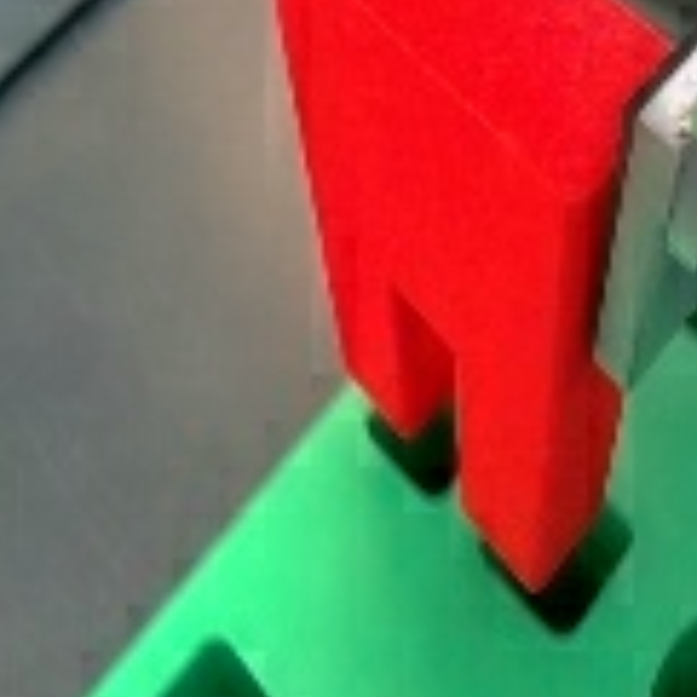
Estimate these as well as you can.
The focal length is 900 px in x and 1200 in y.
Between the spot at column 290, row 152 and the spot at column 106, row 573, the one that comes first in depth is the spot at column 106, row 573.
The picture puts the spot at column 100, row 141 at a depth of 36.7 centimeters.
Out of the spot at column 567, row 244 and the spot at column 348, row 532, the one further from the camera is the spot at column 348, row 532.
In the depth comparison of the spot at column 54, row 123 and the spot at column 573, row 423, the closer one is the spot at column 573, row 423.
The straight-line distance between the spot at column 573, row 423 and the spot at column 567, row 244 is 4.1 centimeters.
